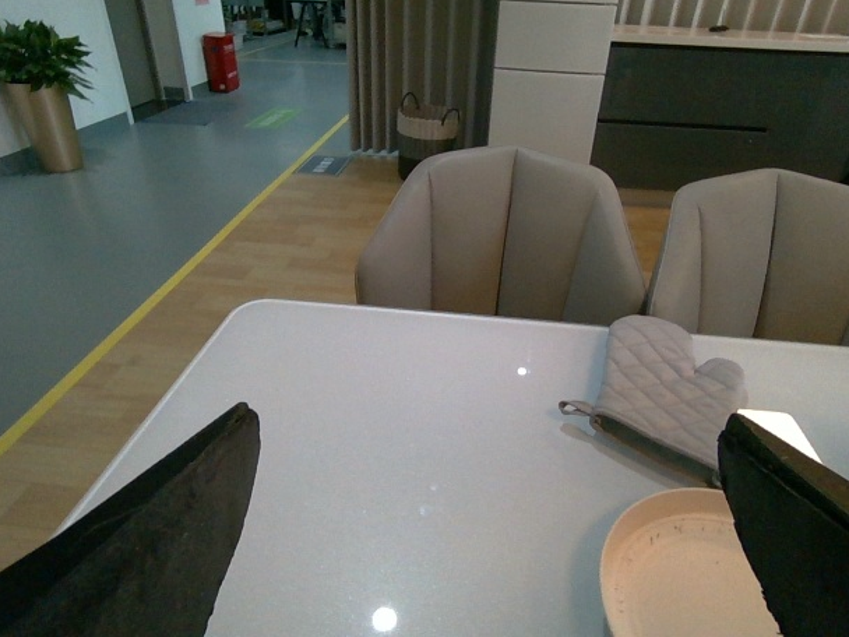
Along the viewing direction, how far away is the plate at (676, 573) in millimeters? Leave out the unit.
444
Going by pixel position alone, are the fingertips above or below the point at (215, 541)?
above
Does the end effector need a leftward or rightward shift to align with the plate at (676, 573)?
right
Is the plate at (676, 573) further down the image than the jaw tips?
yes
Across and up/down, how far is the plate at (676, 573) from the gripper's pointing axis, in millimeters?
right 185, then down 336
